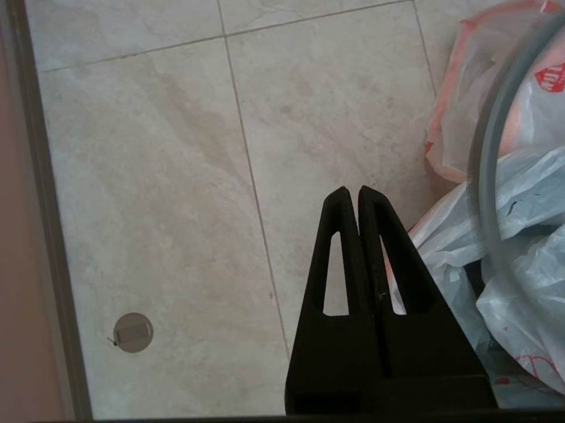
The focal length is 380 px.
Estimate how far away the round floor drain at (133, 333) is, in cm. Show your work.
Physical size ≈ 6.1 cm
Edge pixels: (133, 312), (133, 352)
Apparent size = 352 − 312 = 40 px
Distance from the camera = focal length × physical size / apparent size = 380 × 6.1 / 40 = 58.0 cm
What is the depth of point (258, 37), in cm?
62.0
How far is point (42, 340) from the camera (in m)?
0.540
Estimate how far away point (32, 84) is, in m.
0.619
